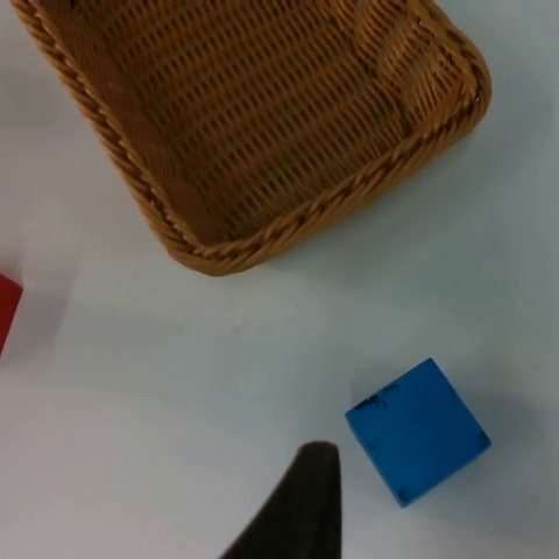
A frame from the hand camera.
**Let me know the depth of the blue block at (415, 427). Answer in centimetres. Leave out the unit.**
32.7

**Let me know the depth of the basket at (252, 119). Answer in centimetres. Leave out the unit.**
42.5

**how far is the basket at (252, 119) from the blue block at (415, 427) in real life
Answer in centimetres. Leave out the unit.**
21.4

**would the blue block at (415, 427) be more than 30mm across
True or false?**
true

